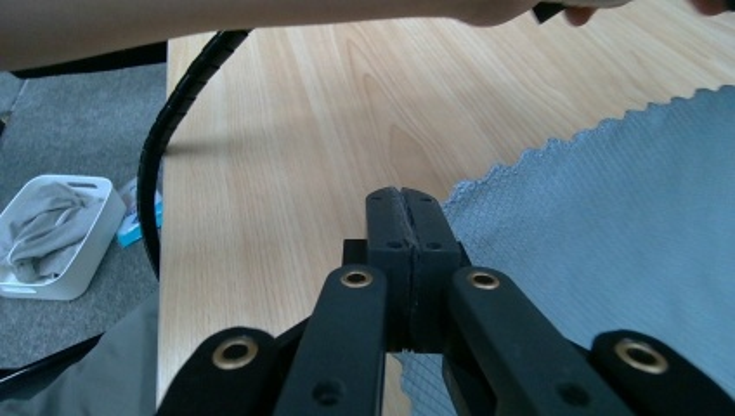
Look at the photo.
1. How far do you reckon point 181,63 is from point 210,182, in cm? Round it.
about 12 cm
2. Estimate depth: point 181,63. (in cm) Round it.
about 27 cm
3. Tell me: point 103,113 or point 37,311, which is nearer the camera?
point 37,311
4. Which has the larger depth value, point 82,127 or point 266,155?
point 82,127
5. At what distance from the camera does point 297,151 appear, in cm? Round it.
about 23 cm
